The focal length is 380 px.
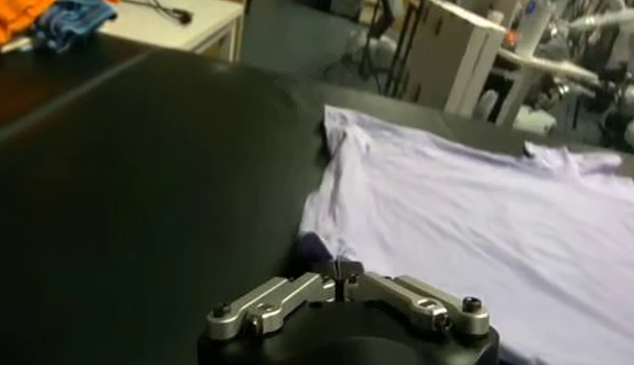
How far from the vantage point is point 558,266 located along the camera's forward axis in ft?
1.199

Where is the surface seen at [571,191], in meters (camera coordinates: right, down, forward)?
(0.360, 0.012, 0.525)

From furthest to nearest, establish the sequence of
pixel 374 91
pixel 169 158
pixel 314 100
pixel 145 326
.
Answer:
pixel 374 91 → pixel 314 100 → pixel 169 158 → pixel 145 326

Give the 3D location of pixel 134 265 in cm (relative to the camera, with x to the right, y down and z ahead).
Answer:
(-13.3, 6.0, 27.6)

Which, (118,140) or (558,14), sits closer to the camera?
(118,140)

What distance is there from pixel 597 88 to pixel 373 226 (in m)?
1.722

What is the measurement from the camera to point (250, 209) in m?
0.357

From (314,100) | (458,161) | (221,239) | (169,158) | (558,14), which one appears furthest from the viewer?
(558,14)

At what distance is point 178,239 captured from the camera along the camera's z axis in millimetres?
306

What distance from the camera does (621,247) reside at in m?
0.427

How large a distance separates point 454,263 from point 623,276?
19.4 cm

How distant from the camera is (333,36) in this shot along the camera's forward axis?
4.683 metres

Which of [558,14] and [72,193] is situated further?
[558,14]

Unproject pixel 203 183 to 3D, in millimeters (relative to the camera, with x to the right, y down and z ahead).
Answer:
(-113, 0, 375)

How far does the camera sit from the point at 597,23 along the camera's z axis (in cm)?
231.7

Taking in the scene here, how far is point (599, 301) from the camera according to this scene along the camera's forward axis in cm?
33.6

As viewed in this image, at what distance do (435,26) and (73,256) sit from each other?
66.60 inches

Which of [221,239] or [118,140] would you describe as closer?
[221,239]

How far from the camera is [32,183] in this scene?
1.064ft

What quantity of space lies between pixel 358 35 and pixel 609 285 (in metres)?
3.927

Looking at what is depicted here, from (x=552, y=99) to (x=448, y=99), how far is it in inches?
43.56

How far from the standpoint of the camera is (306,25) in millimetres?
4798

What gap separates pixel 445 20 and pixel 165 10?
3.667 ft
